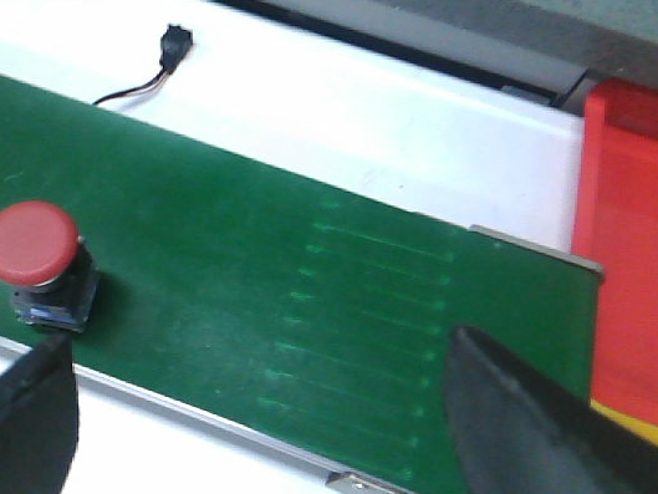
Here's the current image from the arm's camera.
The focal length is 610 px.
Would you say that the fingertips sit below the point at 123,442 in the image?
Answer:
no
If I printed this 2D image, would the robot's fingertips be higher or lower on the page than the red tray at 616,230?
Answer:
lower
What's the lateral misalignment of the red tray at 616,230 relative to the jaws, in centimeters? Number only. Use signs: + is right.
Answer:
+24.9
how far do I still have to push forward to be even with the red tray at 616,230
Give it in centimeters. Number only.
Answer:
31.0
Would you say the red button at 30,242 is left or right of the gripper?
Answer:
left
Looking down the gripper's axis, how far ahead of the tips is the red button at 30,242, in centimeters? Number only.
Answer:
14.1
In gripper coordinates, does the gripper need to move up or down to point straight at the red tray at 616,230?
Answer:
down
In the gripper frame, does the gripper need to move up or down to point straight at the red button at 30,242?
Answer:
down
